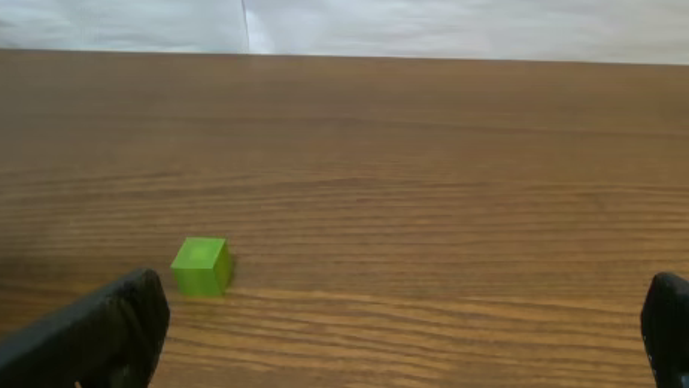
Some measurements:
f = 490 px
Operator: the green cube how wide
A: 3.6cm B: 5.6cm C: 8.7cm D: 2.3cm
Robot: A
